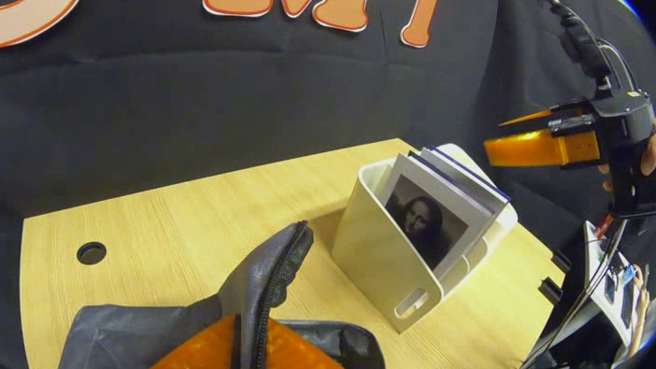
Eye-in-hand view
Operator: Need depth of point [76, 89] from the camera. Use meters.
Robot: Around 0.315 meters
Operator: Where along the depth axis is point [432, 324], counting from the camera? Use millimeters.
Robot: Around 479 millimeters
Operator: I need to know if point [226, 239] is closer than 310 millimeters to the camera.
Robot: No
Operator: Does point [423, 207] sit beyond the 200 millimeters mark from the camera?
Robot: Yes
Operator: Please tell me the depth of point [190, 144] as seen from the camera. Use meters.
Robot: Around 0.548 meters
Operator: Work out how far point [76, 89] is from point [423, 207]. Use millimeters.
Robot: Around 570 millimeters
